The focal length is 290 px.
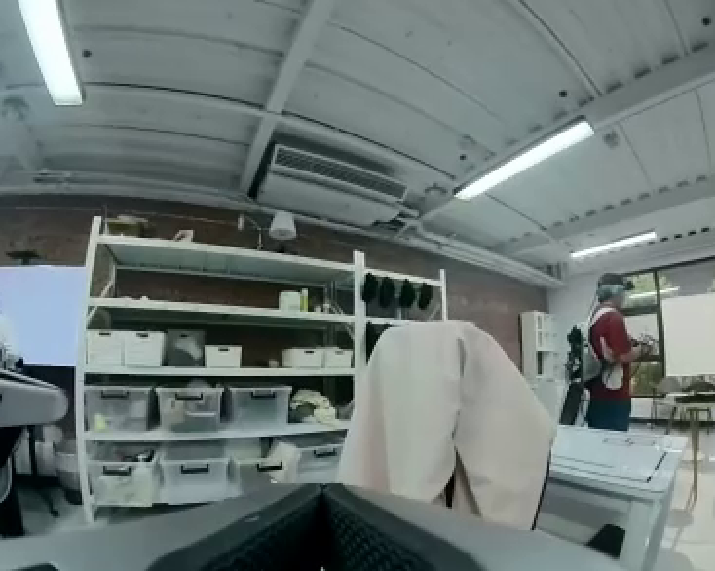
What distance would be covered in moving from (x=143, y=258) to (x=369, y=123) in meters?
2.108

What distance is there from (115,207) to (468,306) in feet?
14.827

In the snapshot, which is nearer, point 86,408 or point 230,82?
point 86,408

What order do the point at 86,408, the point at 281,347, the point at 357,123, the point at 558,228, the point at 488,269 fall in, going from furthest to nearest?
the point at 488,269
the point at 558,228
the point at 281,347
the point at 357,123
the point at 86,408

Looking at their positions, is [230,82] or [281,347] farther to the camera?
[281,347]

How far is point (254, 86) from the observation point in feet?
6.201

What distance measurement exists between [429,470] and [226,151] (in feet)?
9.626

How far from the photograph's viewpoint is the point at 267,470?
1.545 metres

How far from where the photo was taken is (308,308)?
268.7 centimetres

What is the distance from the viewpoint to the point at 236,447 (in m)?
1.836

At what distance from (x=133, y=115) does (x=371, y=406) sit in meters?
2.768

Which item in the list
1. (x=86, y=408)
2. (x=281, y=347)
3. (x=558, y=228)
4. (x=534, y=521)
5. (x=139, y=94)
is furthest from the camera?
(x=558, y=228)

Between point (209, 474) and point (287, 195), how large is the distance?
2.421m

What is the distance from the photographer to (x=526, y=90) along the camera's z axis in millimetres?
1895

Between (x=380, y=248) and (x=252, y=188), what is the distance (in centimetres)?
163.5

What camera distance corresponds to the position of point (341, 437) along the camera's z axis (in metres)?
2.108

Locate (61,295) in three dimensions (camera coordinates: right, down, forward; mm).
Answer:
(-2151, -24, 1567)

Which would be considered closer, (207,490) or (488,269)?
(207,490)

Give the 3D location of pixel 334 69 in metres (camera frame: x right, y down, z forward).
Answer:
(-0.128, -1.463, 1.816)

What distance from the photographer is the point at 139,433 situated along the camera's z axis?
139.6cm

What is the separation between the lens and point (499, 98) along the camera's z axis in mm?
2013

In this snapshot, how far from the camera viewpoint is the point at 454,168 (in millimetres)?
2909

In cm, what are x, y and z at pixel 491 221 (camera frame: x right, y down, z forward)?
(187.2, -92.9, 402.3)
